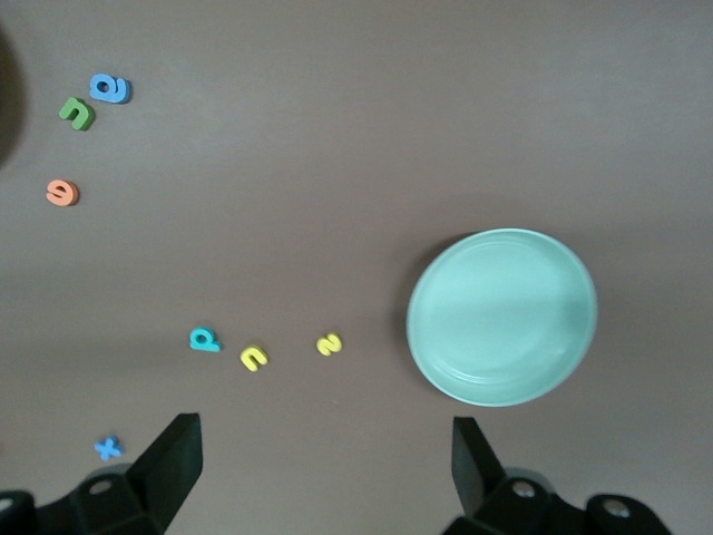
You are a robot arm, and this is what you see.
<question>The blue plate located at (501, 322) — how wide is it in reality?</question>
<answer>Approx. 7.8 in</answer>
